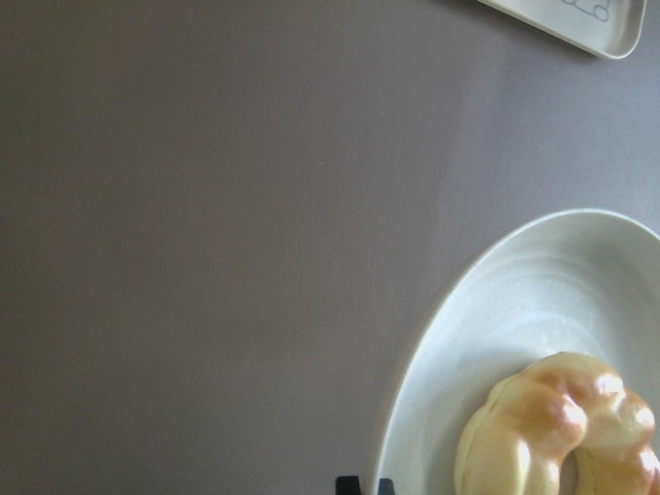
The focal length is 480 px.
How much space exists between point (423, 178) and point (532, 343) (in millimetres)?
224

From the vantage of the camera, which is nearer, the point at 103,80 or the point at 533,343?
the point at 533,343

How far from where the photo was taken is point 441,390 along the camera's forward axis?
15.5 cm

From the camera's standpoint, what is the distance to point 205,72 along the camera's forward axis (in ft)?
1.007

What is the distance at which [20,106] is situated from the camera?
271 millimetres

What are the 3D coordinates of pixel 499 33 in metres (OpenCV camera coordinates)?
(0.137, -0.176, 0.389)

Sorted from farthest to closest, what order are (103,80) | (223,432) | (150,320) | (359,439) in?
(359,439) > (223,432) > (150,320) > (103,80)

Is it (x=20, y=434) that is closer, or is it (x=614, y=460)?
(x=614, y=460)

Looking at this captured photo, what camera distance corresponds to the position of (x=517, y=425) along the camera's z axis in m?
0.150

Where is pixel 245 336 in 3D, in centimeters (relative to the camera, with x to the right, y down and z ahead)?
(-5.9, 6.0, 33.3)

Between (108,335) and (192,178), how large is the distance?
112 mm

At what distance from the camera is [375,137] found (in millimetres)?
355

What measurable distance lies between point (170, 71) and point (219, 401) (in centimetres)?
21.9

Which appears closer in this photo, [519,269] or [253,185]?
[519,269]

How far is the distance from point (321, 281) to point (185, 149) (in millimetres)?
130

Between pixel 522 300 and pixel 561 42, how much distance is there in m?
0.344

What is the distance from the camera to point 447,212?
1.260 feet

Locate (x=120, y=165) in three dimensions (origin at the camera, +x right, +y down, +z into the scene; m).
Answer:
(-0.129, -0.052, 0.294)

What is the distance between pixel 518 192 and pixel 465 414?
0.963 ft

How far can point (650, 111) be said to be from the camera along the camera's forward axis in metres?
0.460

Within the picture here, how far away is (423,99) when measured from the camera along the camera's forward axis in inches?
14.46

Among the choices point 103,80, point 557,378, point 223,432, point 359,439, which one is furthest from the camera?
point 359,439

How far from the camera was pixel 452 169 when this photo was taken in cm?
38.2
